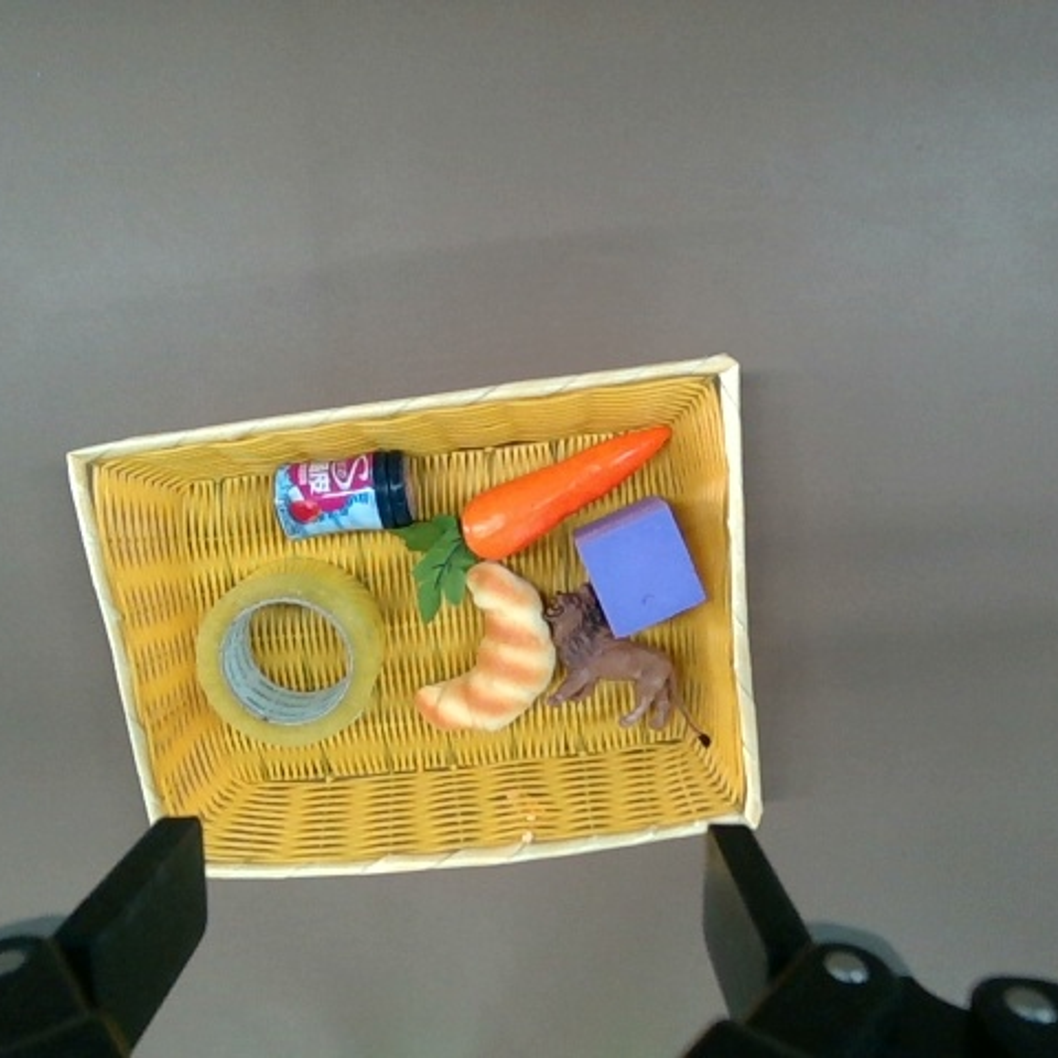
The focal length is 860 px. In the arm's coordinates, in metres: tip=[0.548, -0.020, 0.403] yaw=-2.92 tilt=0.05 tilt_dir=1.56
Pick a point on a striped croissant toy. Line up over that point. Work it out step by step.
Striped croissant toy: at (516, 660)
Going straight down, the gripper lands at: (502, 531)
Error right in the image ~ 0.008 m
Error up in the image ~ -0.084 m
Image right, in the arm's axes = (cos(yaw), sin(yaw)) = (cos(-2.92), sin(-2.92)) = (-0.976, -0.220)
Image up, in the arm's axes = (-sin(yaw), cos(yaw)) = (0.220, -0.976)
Move = error right * image right + error up * image up = 0.008 * (-0.976, -0.220) + (-0.084) * (0.220, -0.976) = (-0.026, 0.080) m
New position = tip + move = (0.548, -0.020) + (-0.026, 0.080) = (0.522, 0.060) m
Distance to move = sqrt((-0.026)**2 + 0.080**2) = 0.084 m
Lined up already (within 0.02 m)? 0.084 >= 0.02, so no
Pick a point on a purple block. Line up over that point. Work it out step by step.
Purple block: at (633, 549)
Going straight down, the gripper lands at: (502, 531)
Error right in the image ~ 0.077 m
Error up in the image ~ -0.008 m
Image right, in the arm's axes = (cos(yaw), sin(yaw)) = (cos(-2.92), sin(-2.92)) = (-0.976, -0.220)
Image up, in the arm's axes = (-sin(yaw), cos(yaw)) = (0.220, -0.976)
Move = error right * image right + error up * image up = 0.077 * (-0.976, -0.220) + (-0.008) * (0.220, -0.976) = (-0.077, -0.009) m
New position = tip + move = (0.548, -0.020) + (-0.077, -0.009) = (0.471, -0.029) m
Distance to move = sqrt((-0.077)**2 + (-0.009)**2) = 0.078 m
Lined up already (within 0.02 m)? 0.078 >= 0.02, so no
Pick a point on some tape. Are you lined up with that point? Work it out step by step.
Tape: at (276, 715)
Going straight down, the gripper lands at: (502, 531)
Error right in the image ~ -0.144 m
Error up in the image ~ -0.118 m
Image right, in the arm's axes = (cos(yaw), sin(yaw)) = (cos(-2.92), sin(-2.92)) = (-0.976, -0.220)
Image up, in the arm's axes = (-sin(yaw), cos(yaw)) = (0.220, -0.976)
Move = error right * image right + error up * image up = -0.144 * (-0.976, -0.220) + (-0.118) * (0.220, -0.976) = (0.115, 0.147) m
New position = tip + move = (0.548, -0.020) + (0.115, 0.147) = (0.663, 0.127) m
Distance to move = sqrt(0.115**2 + 0.147**2) = 0.187 m
Lined up (within 0.02 m)? 0.187 >= 0.02, so no
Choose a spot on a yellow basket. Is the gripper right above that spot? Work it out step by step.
Yellow basket: at (389, 794)
Going straight down, the gripper lands at: (502, 531)
Error right in the image ~ -0.080 m
Error up in the image ~ -0.188 m
Image right, in the arm's axes = (cos(yaw), sin(yaw)) = (cos(-2.92), sin(-2.92)) = (-0.976, -0.220)
Image up, in the arm's axes = (-sin(yaw), cos(yaw)) = (0.220, -0.976)
Move = error right * image right + error up * image up = -0.080 * (-0.976, -0.220) + (-0.188) * (0.220, -0.976) = (0.037, 0.201) m
New position = tip + move = (0.548, -0.020) + (0.037, 0.201) = (0.585, 0.181) m
Distance to move = sqrt(0.037**2 + 0.201**2) = 0.204 m
Lined up (within 0.02 m)? 0.204 >= 0.02, so no
